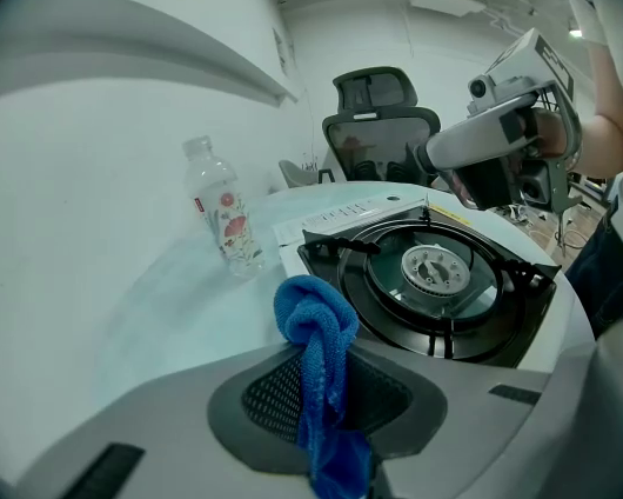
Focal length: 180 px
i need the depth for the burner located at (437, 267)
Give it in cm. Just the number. 15.6
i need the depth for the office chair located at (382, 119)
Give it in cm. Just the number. 55.6
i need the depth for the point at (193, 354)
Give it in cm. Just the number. 20.2
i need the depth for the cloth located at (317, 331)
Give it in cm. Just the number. 9.2
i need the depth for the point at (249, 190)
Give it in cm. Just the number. 107.5
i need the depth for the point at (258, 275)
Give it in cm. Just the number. 31.6
